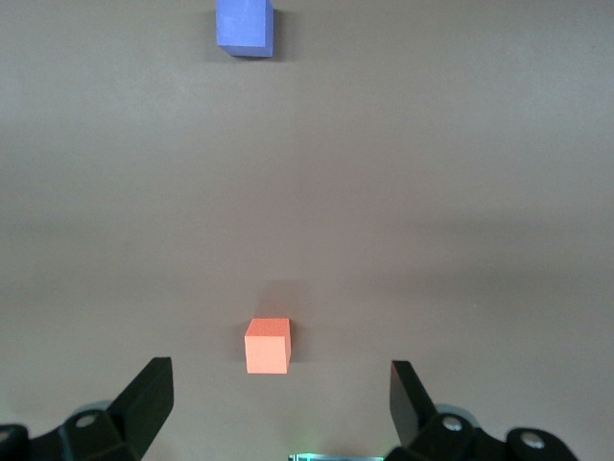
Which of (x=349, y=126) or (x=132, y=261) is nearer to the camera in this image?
(x=349, y=126)

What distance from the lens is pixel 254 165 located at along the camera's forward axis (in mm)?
540

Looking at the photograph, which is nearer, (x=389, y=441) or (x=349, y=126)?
(x=349, y=126)

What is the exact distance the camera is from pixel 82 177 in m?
0.558

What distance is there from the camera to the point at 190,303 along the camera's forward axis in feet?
1.980

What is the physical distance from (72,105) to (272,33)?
1.009ft

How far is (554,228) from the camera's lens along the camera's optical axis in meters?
0.541

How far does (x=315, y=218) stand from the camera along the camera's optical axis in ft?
1.823

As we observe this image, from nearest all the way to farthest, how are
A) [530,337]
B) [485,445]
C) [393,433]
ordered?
[485,445], [530,337], [393,433]

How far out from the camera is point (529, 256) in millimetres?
554

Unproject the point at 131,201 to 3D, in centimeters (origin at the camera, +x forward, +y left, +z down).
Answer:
(56.4, 27.1, -4.7)

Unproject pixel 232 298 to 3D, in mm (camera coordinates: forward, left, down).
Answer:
(597, 123, 106)

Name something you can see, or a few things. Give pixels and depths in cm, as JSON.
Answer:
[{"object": "orange block", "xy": [268, 345], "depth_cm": 55.3}, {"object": "purple block", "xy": [245, 27], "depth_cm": 44.1}]

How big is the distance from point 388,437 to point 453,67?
1.984 ft

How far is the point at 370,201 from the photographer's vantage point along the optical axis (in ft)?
1.788

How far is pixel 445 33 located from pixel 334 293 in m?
0.397

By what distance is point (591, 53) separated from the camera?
1.578ft

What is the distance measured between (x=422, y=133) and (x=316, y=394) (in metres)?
0.457
